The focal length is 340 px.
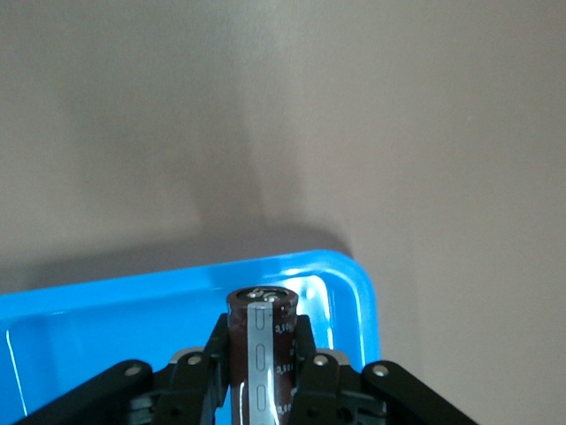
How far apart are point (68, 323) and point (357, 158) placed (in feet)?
0.731

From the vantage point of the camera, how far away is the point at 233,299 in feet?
0.443

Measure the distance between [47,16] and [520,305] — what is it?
1.251 ft

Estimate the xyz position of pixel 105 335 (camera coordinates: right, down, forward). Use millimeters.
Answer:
(-121, 79, 228)

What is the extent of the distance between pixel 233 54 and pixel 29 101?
0.128 metres

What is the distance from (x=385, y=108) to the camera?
23.3 centimetres

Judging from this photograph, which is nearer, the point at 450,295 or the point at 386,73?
the point at 386,73

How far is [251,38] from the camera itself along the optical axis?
21.8cm

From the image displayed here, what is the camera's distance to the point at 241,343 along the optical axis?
12.7 cm

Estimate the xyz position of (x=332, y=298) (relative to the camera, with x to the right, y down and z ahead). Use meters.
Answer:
(0.033, 0.058, 0.242)

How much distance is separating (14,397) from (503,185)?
0.365 meters

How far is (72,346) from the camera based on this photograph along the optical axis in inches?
8.89

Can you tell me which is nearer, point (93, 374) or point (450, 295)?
point (93, 374)

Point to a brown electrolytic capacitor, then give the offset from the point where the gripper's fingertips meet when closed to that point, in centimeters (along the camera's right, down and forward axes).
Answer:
(263, 312), offset (0.2, -2.7, -3.9)

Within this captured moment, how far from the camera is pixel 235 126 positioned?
0.734 feet

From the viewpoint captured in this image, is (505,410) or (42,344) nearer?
(42,344)

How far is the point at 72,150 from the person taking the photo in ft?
0.703

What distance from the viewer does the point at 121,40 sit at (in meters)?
0.209
